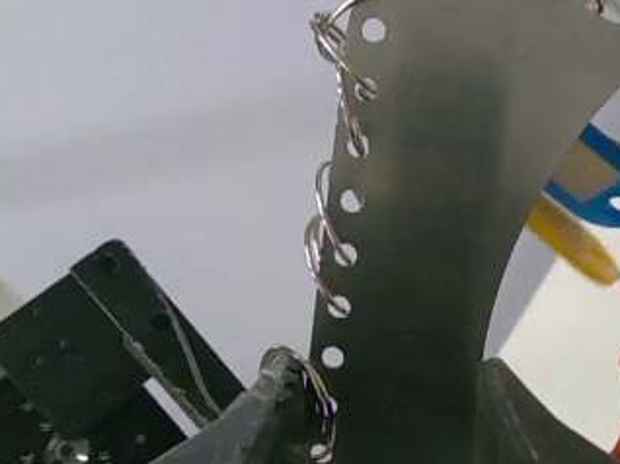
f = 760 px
Prompt: How far apart are the grey perforated metal plate @ column 418, row 299 and the spot at column 523, row 435 in real space, point to point? (in cm)
Response: roughly 4.2 cm

Prompt: Judge whether the grey perforated metal plate @ column 418, row 299 lies more than 10 cm away from the camera.
Response: yes

Prompt: Checking: how far is the spot at column 587, row 293 from the spot at column 59, row 10? (in cm)
Response: roughly 59.8 cm

Prompt: Straight-line distance, the spot at column 43, row 334 to the spot at column 578, row 104? (in cm)
Response: roughly 21.3 cm

Prompt: Which is closest to the camera between the spot at column 59, row 10 and the spot at column 6, row 412?
Response: the spot at column 6, row 412

Prompt: Work out how far the spot at column 587, row 293 is from the camera's viewpoint. (in cm)
Response: roughly 75.6 cm

Prompt: Estimate the distance from the camera to the spot at column 578, row 104. (in cm)
Response: roughly 12.9 cm

